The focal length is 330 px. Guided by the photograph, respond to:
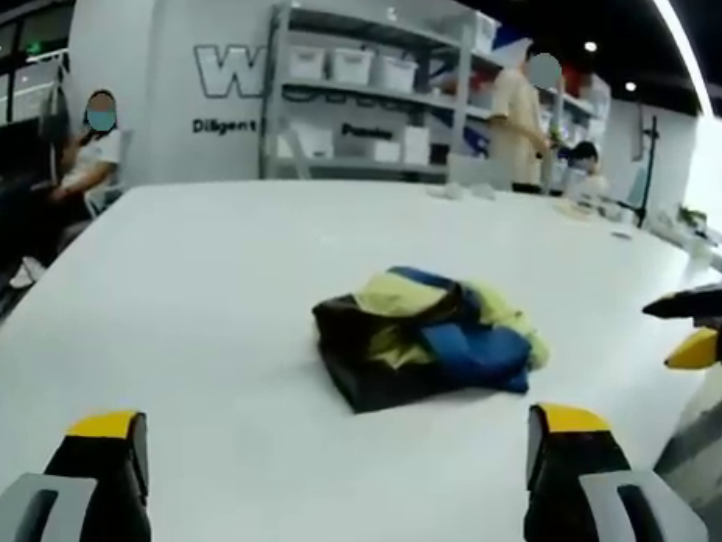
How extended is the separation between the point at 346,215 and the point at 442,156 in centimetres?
246.8

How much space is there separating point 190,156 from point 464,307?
2593mm

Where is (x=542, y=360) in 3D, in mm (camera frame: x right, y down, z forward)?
(198, 97, 311)

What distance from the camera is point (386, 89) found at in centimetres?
209.2

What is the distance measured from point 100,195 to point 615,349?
2.18m

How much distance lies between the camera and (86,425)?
68 mm

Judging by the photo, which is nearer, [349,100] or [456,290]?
[456,290]

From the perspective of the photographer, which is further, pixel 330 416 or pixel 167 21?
pixel 167 21

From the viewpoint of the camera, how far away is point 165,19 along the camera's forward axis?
1.66 meters

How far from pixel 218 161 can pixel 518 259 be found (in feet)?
8.01

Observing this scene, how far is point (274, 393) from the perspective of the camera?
0.823 feet

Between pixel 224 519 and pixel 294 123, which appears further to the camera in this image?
pixel 294 123

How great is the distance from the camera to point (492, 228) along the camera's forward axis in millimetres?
819

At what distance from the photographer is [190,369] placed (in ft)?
0.84

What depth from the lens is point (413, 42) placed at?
2.34 metres

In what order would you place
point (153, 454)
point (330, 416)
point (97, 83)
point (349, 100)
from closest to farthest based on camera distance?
point (153, 454)
point (330, 416)
point (97, 83)
point (349, 100)

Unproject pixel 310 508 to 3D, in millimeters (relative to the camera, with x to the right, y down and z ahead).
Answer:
(-28, 146, 163)

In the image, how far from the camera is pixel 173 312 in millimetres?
326

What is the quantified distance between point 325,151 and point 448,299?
90.78 inches

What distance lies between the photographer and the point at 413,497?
0.18 metres

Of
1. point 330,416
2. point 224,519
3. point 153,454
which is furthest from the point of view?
point 330,416

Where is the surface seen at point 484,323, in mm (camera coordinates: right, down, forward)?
(133, 56, 334)

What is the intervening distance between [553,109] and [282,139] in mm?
3204
